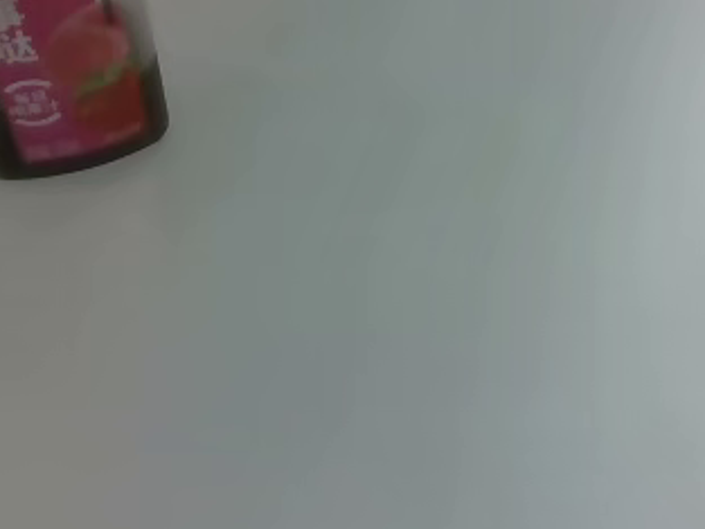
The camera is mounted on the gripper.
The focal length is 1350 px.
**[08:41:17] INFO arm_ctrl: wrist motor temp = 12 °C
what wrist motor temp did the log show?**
12 °c

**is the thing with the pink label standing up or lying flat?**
it looks like it's standing upright, though its top is out of view.

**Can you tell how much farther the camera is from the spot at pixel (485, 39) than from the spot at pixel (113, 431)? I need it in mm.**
95 mm

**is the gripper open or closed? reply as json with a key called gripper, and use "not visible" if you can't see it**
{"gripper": "not visible"}

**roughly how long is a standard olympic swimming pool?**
50 metres

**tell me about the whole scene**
it's mostly a plain, pale grey surface with nothing on it. in the top left corner there's the lower part of a dark container with a pink and red label, fruit pictures and some white chinese characters. the image is a bit soft and blurry.

